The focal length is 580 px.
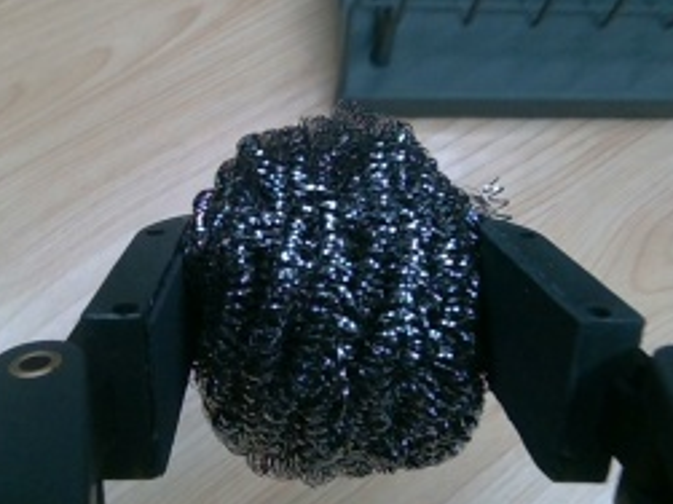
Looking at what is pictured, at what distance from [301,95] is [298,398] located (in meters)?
0.20

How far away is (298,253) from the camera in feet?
0.28

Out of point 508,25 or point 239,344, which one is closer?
point 239,344

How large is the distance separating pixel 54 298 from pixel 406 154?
0.517 feet

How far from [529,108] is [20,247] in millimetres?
219

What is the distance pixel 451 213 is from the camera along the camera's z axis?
9.4cm

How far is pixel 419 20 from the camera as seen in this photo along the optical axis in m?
0.25

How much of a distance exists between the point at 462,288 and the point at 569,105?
7.95 inches

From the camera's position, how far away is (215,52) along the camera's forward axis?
10.35 inches

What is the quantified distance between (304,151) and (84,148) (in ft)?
0.56

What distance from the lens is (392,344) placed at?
85 mm

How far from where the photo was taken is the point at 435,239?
90mm

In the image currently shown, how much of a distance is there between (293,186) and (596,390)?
0.05 metres

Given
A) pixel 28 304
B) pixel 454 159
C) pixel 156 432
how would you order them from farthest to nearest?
1. pixel 454 159
2. pixel 28 304
3. pixel 156 432

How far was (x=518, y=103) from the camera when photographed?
0.845 feet

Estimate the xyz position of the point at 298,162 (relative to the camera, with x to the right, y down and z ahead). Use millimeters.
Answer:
(-6, -14, 92)

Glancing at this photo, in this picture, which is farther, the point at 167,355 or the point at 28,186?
the point at 28,186

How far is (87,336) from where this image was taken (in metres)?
0.07

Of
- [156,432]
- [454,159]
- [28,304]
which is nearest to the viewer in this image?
[156,432]

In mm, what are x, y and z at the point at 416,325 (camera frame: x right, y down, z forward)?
(11, 11, 87)

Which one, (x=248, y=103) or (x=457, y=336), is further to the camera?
(x=248, y=103)

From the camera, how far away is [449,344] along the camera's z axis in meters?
0.09

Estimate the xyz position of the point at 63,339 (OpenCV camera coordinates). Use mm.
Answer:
(-96, 31, 196)
